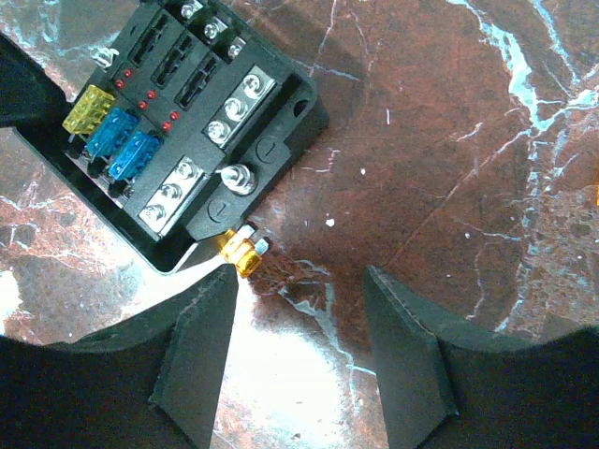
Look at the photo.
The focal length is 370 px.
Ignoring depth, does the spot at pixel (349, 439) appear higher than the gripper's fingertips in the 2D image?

No.

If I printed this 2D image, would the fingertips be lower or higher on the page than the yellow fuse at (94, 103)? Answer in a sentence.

In the 2D image, the fingertips appear lower than the yellow fuse at (94, 103).

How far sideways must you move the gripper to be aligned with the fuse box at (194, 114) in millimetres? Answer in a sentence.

My estimate is 32 millimetres left.

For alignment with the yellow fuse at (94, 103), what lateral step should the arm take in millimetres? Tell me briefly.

Looks like 68 millimetres left.

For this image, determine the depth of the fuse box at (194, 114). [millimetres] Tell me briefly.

128 millimetres or so.

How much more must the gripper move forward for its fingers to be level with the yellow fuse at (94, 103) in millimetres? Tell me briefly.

36 millimetres.

